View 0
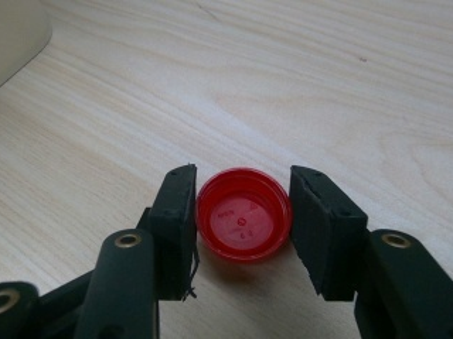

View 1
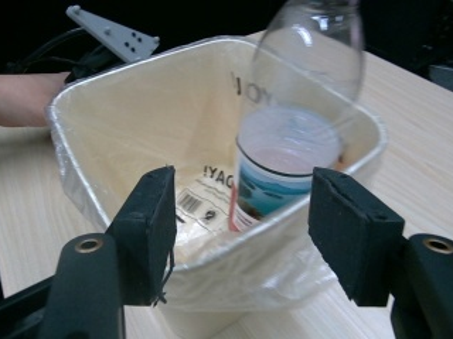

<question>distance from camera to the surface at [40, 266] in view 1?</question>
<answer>roughly 26.2 cm</answer>
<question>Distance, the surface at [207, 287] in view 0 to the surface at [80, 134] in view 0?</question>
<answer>roughly 8.9 cm</answer>
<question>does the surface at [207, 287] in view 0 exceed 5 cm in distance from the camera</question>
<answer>yep</answer>
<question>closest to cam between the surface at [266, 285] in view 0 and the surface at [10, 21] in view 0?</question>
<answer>the surface at [266, 285] in view 0</answer>
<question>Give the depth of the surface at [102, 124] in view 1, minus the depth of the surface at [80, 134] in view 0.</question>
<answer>8.7 cm</answer>
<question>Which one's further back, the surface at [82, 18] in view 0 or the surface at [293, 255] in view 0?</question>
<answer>the surface at [82, 18] in view 0</answer>
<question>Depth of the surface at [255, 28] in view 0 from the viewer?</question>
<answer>roughly 16.7 cm</answer>
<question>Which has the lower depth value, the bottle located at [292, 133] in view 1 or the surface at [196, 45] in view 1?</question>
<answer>the bottle located at [292, 133] in view 1</answer>
